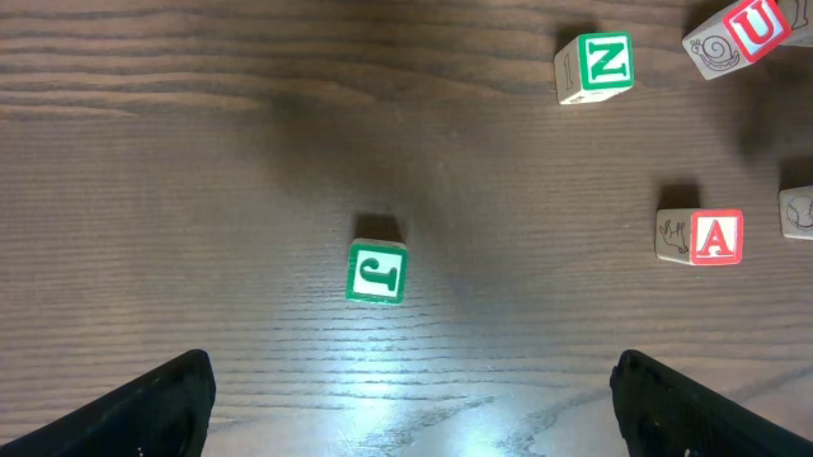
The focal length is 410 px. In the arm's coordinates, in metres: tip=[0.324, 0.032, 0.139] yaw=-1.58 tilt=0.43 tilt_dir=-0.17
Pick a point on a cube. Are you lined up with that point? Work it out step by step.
Cube: at (593, 65)
Where the gripper would land: (390, 288)
Gap right in the picture: about 0.104 m
Gap up in the picture: about 0.116 m
Picture right, in the arm's axes = (cos(yaw), sin(yaw)) = (cos(-1.58), sin(-1.58)) = (-0.009, -1.000)
Picture up, in the arm's axes = (-sin(yaw), cos(yaw)) = (1.000, -0.009)
Move = gap right * picture right + gap up * picture up = 0.104 * (-0.009, -1.000) + 0.116 * (1.000, -0.009) = (0.115, -0.105) m
Goal = tip + move = (0.324, 0.032) + (0.115, -0.105) = (0.439, -0.073) m
Length of the move = sqrt(0.115^2 + (-0.105)^2) = 0.156 m
Lined up (within 0.02 m)? 0.156 >= 0.02, so no
